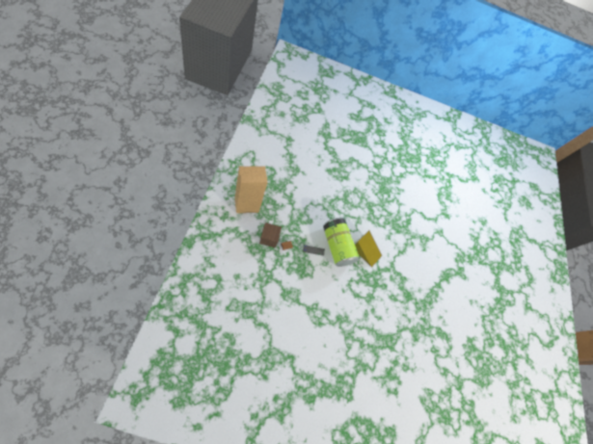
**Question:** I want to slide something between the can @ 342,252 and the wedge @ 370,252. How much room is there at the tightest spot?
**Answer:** Around 9 mm

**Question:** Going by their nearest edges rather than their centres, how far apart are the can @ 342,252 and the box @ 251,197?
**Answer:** Around 180 mm

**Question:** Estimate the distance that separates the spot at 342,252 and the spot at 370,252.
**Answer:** Around 110 mm

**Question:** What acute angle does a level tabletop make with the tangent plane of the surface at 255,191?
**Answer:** Around 90°

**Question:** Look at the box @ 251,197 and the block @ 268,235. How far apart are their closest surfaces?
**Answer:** Around 51 mm

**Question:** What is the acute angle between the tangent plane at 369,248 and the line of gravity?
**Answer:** Around 58°

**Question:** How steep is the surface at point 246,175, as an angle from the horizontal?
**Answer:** Around 0°

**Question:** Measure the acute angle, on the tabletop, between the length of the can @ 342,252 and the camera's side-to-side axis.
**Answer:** Around 74°

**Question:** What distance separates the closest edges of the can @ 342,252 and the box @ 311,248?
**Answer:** Around 13 mm

